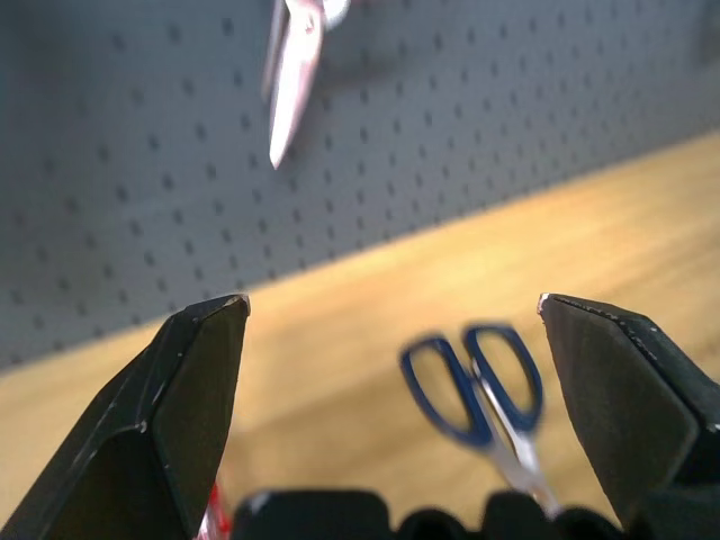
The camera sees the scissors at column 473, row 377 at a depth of 29 centimeters.
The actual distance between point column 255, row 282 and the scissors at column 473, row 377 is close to 19 centimeters.
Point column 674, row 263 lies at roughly 34 centimeters from the camera.
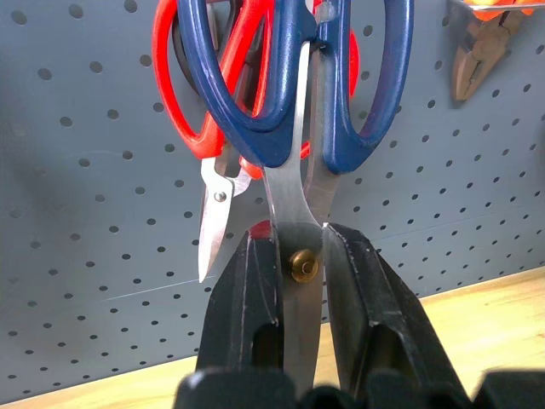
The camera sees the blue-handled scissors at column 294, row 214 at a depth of 10 centimeters.
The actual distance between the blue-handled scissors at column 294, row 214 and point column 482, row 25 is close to 19 centimeters.
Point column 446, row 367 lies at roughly 6 centimeters from the camera.
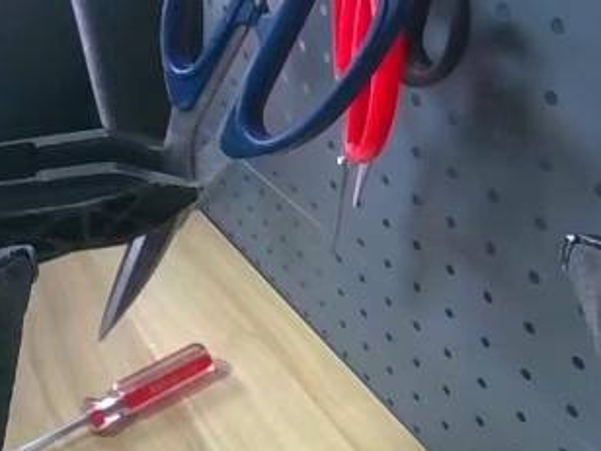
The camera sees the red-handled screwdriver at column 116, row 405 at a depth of 45 centimeters.
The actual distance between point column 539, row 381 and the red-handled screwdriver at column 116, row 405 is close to 25 centimeters.
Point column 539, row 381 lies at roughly 32 centimeters from the camera.
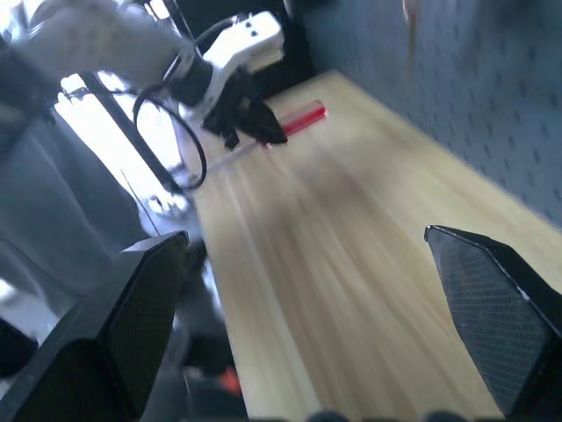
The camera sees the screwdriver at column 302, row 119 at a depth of 47 centimeters.
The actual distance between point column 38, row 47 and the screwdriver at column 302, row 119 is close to 30 centimeters.
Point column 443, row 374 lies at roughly 25 centimeters from the camera.
